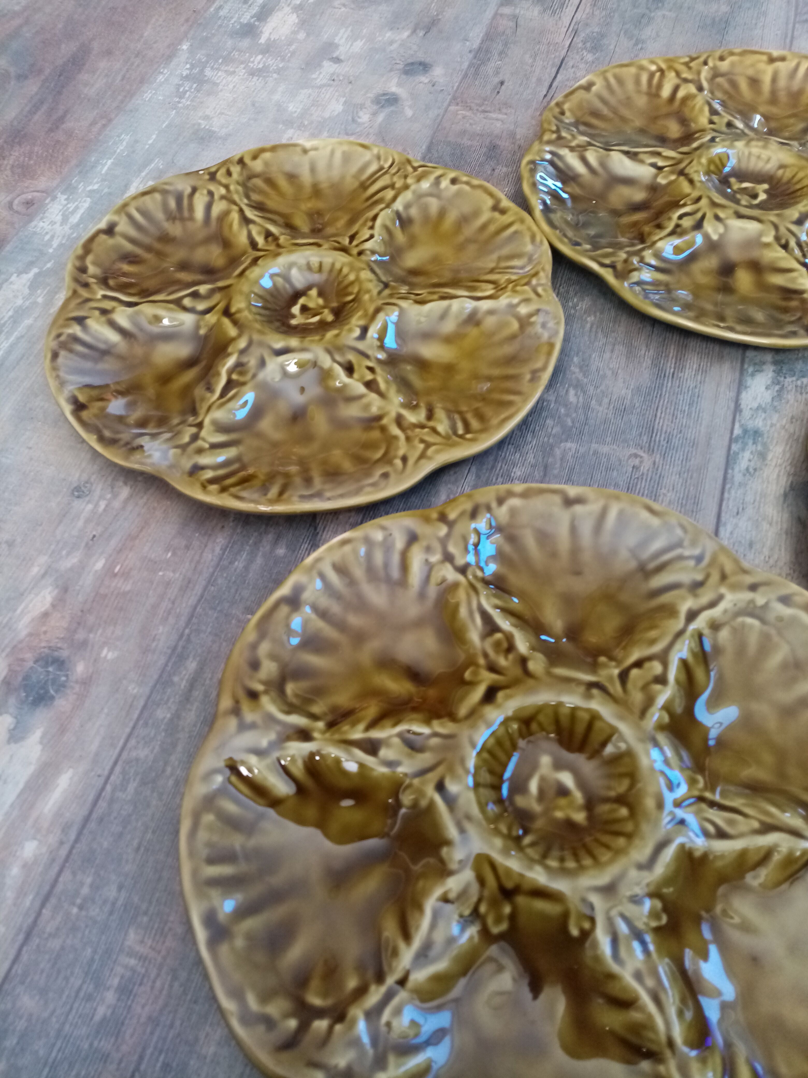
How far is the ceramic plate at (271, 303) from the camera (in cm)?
40.2
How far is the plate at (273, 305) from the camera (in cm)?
40.2
